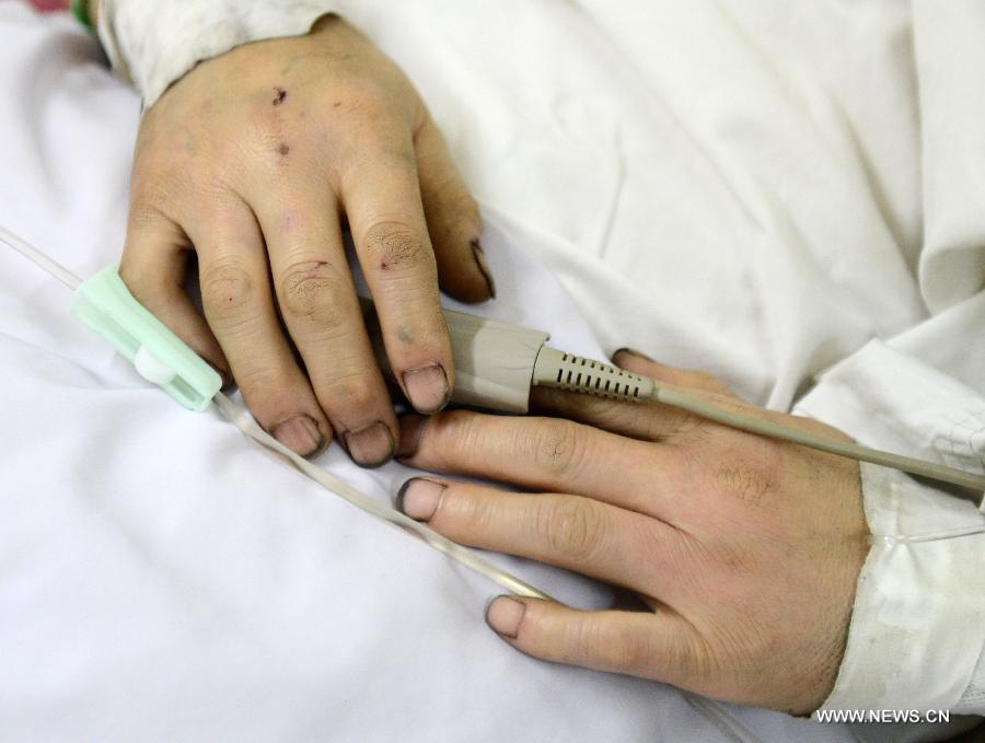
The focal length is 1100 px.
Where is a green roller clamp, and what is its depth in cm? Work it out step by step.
Location: (145, 340)
Endpoints: (82, 282), (210, 401)
Span in pixels = √((210 − 82)² + (401 − 282)²) = 175 px
True span ≈ 5.0 cm
Depth = focal length × true span / span in pixels = 1100 × 5.0 / 175 = 31.4 cm
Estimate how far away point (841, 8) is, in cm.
38.9
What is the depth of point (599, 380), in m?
0.322
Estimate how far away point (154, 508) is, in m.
0.293
